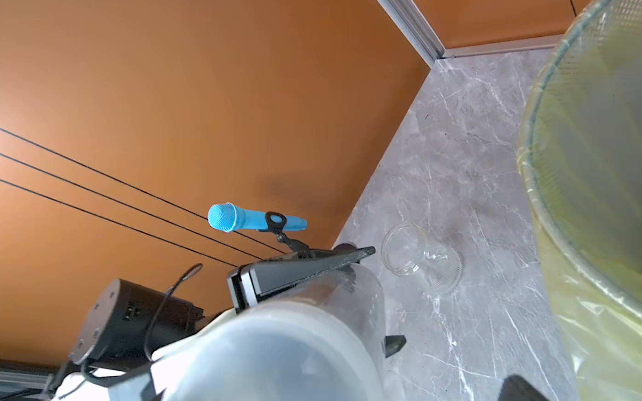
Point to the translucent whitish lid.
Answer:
(268, 400)

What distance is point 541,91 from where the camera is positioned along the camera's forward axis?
21.0cm

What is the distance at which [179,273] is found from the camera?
0.704 metres

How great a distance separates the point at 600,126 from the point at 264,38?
59.5 centimetres

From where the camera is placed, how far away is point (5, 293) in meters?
0.588

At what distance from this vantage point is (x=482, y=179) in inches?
21.02

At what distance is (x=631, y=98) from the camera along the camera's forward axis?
22.3 centimetres

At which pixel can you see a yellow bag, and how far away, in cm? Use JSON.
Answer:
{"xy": [633, 378], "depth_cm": 12.2}

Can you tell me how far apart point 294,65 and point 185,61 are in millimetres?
213

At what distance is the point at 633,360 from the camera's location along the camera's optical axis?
0.412 ft

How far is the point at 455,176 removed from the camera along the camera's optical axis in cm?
58.6

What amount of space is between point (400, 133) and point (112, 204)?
63.2cm

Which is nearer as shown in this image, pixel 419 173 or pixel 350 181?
pixel 419 173

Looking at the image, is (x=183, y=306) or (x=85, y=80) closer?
(x=183, y=306)

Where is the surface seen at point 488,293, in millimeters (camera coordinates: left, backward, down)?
(-256, -444, 133)

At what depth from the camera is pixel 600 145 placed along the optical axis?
22.5cm

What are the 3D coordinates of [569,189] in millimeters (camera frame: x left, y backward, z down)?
(-176, -204, -7)

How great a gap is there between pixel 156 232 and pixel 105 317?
0.482 meters

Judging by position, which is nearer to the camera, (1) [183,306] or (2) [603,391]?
(2) [603,391]
